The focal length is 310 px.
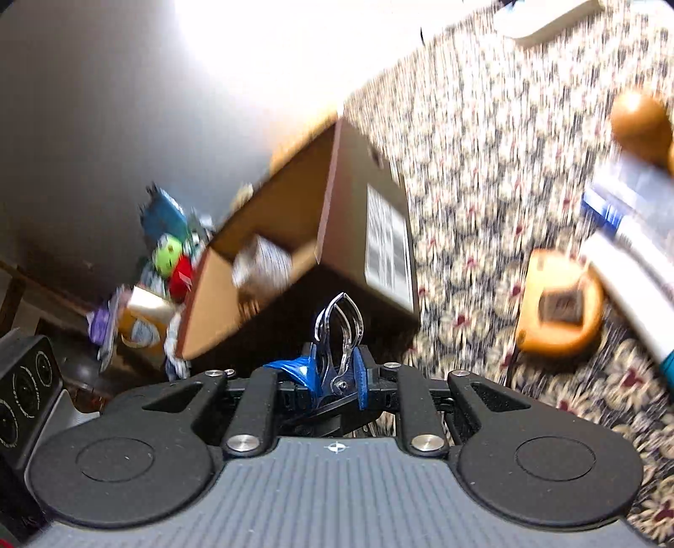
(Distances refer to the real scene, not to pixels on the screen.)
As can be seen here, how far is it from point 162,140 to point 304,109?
0.422m

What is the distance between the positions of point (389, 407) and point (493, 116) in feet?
1.036

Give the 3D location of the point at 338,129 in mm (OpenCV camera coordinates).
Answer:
(1, -134, 271)

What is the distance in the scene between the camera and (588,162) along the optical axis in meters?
0.179

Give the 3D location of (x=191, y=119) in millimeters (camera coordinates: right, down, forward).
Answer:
(-374, -393, 672)

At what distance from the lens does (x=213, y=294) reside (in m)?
0.448

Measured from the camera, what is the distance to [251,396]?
0.242 feet

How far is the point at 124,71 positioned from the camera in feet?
1.733

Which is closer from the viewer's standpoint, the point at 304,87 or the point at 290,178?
the point at 290,178

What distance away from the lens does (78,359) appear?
281.7 centimetres

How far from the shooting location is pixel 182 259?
2.673 feet

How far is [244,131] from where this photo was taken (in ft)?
2.313

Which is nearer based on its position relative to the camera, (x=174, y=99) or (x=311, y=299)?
(x=311, y=299)

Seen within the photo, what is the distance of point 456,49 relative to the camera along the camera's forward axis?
382mm

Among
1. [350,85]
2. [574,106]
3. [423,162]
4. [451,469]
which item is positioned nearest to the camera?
[451,469]

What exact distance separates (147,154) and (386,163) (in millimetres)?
794

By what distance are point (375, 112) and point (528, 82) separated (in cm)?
27.9
